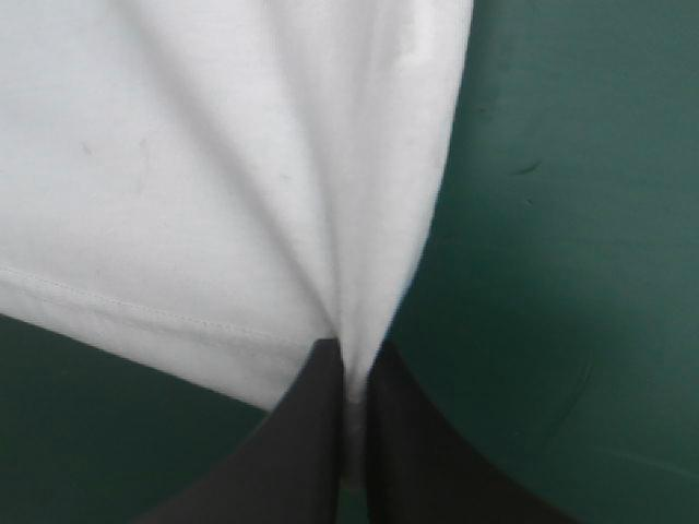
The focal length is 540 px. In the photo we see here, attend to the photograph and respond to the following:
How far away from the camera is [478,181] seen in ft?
0.54

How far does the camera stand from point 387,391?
0.09 meters

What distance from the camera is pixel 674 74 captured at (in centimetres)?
15.2

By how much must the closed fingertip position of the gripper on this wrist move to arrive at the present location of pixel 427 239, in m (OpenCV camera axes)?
(0.024, -0.031, 0.047)

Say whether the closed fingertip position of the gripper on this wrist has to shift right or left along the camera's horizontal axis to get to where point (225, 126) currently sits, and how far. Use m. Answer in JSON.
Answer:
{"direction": "left", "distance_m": 0.040}

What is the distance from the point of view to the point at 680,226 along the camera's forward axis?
15.3 cm

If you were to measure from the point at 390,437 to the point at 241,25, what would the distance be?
0.14 meters

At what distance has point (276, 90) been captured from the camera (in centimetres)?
16.8

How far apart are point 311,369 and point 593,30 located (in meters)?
0.13

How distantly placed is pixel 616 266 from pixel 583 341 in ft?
0.08

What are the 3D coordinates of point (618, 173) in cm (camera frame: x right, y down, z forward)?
(7.8, -1.8, 15.6)

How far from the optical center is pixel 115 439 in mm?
199

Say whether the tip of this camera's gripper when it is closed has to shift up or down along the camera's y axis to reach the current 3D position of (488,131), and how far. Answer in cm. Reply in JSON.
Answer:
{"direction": "up", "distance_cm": 6.4}

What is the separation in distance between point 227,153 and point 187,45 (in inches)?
1.47

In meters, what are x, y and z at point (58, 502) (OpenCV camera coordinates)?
(-0.110, 0.102, 0.207)

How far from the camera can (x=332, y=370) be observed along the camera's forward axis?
0.10m

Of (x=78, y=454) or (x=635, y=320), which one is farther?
(x=78, y=454)

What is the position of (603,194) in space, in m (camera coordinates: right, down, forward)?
(0.074, -0.012, 0.158)

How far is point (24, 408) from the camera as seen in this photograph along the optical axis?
0.21 m

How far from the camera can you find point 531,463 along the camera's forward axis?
0.17 meters

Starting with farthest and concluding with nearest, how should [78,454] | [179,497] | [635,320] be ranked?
[78,454] > [635,320] > [179,497]

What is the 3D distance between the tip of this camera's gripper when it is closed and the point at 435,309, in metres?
0.06

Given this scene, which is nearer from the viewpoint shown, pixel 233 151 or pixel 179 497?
pixel 179 497

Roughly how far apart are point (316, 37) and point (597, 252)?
4.14 inches

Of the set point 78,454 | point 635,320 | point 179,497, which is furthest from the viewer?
point 78,454

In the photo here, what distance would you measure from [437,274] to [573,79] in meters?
0.07

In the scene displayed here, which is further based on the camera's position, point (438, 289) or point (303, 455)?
point (438, 289)
